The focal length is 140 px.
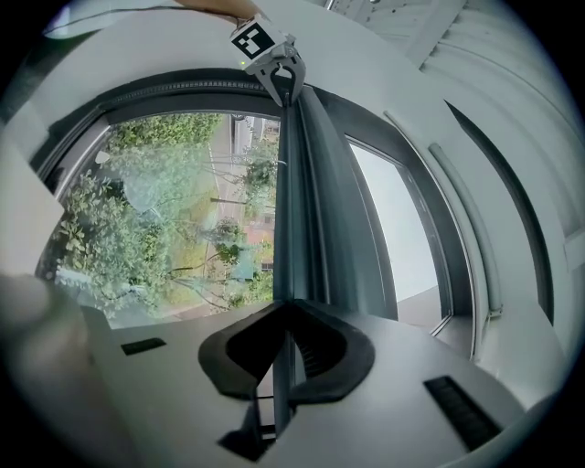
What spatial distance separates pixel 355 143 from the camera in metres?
0.49

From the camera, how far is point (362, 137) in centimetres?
46.8

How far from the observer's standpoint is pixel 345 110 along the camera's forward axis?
37.4cm

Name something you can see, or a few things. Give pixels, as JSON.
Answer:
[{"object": "bar", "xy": [306, 201]}]

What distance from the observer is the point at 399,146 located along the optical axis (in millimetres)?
489

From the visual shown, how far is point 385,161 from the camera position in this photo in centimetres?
55.3

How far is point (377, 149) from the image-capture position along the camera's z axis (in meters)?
0.51

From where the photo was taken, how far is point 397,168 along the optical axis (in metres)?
0.57
